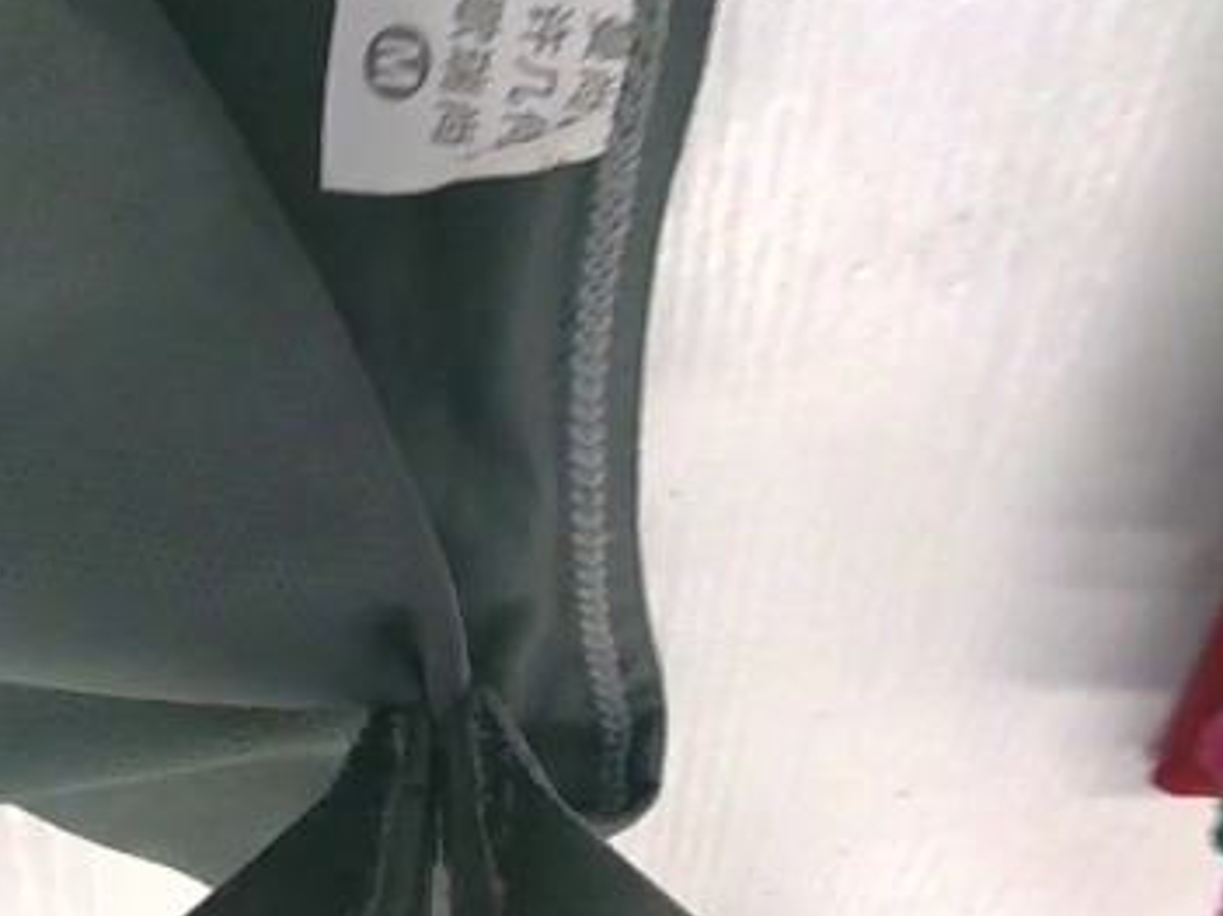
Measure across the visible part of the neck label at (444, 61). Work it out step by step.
Actual span ≈ 2.9 cm
Endpoints: (328, 47), (622, 85)
Apparent span = √((622 - 328)² + (85 - 47)²) = 296 px
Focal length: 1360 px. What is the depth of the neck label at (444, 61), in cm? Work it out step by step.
Depth = focal length × actual span / apparent span = 1360 × 2.9 / 296 = 13.3 cm
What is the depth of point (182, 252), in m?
0.15
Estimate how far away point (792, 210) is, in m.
0.15
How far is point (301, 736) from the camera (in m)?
0.18
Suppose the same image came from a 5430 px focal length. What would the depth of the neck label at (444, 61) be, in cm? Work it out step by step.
Depth = focal length × actual span / apparent span = 5430 × 2.9 / 296 = 53.2 cm
